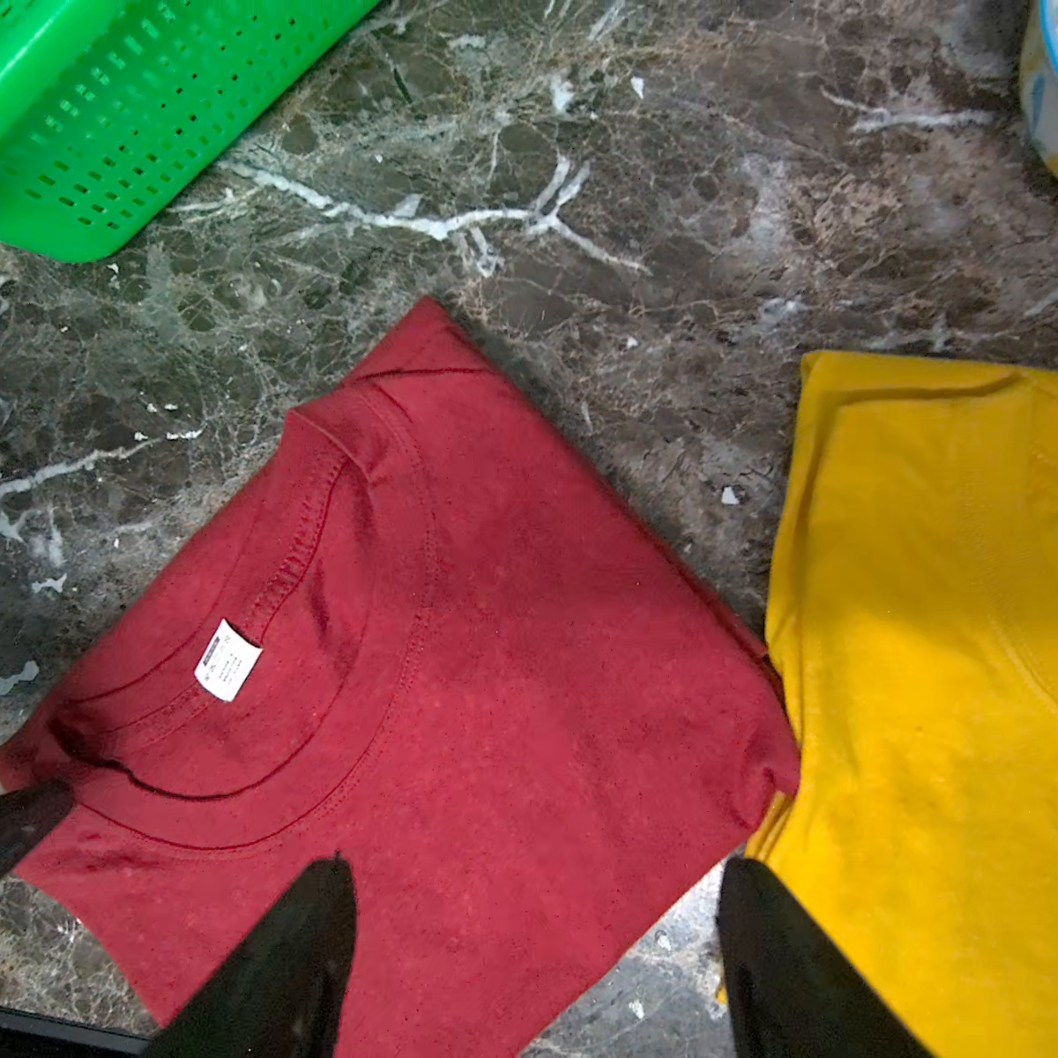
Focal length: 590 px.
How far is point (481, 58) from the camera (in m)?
0.248
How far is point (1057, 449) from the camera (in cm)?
20.1
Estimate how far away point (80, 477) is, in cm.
27.0
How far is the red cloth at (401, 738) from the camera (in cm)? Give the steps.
True size ≈ 27.4 cm
Edge pixels: (136, 991), (634, 516)
Apparent size = √((634 - 136)² + (991 - 516)²) = 688 px
Depth = focal length × true size / apparent size = 590 × 27.4 / 688 = 23.5 cm
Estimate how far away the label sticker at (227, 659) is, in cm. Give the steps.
True size ≈ 2.4 cm
Edge pixels: (208, 692), (241, 637)
Apparent size = √((241 - 208)² + (692 - 637)²) = 64 px
Depth = focal length × true size / apparent size = 590 × 2.4 / 64 = 22.1 cm
